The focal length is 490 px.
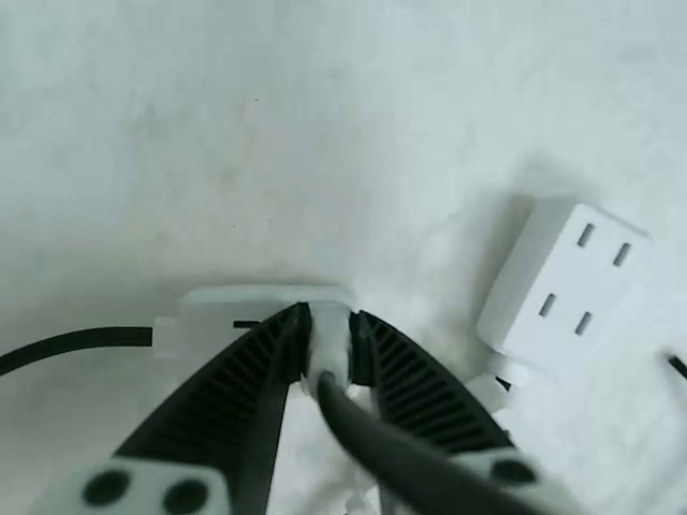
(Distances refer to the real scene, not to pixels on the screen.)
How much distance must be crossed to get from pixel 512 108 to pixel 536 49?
20mm

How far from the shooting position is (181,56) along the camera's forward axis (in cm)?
14.8

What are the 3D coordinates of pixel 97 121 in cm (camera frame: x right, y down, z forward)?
(-7.2, -3.8, 14.6)

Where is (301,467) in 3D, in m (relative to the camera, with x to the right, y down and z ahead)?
(-0.011, 0.067, 0.151)

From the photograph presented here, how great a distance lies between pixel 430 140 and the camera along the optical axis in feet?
0.484

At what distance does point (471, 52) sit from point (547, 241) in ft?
0.204

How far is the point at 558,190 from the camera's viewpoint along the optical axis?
0.497ft

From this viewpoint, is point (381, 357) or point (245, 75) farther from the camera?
point (245, 75)

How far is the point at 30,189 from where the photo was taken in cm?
14.4

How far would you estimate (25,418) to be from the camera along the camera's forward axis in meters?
0.142

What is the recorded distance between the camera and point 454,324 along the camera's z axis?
0.152m

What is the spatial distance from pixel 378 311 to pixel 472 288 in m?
0.030

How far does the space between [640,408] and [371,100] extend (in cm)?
13.1

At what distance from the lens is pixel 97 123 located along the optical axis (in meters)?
0.146

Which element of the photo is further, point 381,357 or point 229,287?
point 229,287

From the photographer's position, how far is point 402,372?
4.07 inches

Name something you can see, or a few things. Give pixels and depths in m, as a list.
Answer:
- white outlet block (568, 285): 0.135 m
- small white plug (326, 347): 0.117 m

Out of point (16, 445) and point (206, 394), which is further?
point (16, 445)
